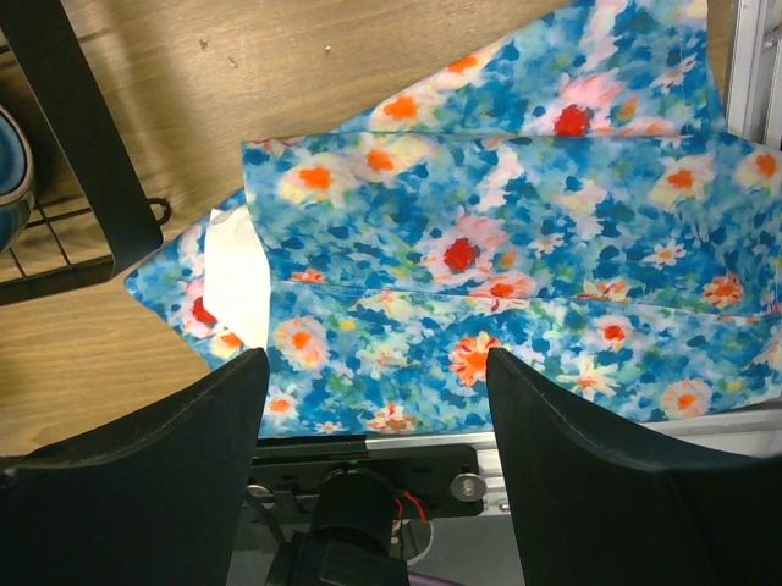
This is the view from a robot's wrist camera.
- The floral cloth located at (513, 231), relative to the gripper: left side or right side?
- Going by the photo, right.
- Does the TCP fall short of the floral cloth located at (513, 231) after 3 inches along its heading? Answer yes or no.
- Yes
